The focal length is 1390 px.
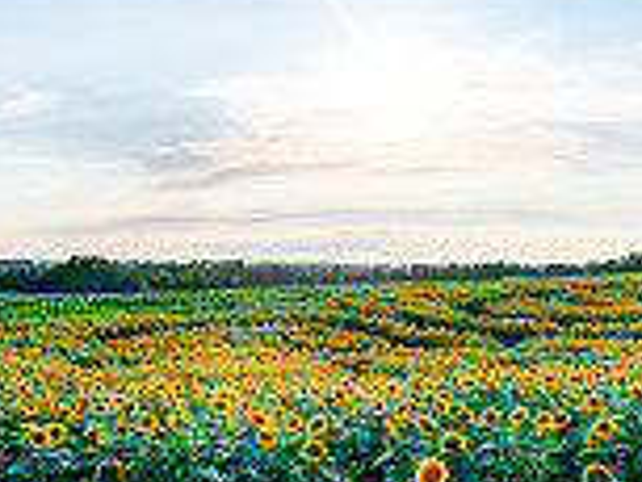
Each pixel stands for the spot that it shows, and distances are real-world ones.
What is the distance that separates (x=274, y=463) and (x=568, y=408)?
2228mm

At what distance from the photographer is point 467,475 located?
7.38m

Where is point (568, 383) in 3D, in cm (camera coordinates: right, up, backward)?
(187, -112, -1100)

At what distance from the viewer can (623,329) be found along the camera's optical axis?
36.7m

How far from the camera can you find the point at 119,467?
6977 millimetres

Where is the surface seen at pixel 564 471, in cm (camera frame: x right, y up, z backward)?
(130, -127, -773)

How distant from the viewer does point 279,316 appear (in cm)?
3658

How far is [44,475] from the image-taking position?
7.22 metres

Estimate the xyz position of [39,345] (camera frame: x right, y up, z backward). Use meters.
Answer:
(-4.84, -1.79, -23.10)

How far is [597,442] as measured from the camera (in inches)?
309

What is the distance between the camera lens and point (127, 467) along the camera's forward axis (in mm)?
6982

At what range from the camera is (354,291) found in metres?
48.1

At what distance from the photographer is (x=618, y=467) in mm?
7969
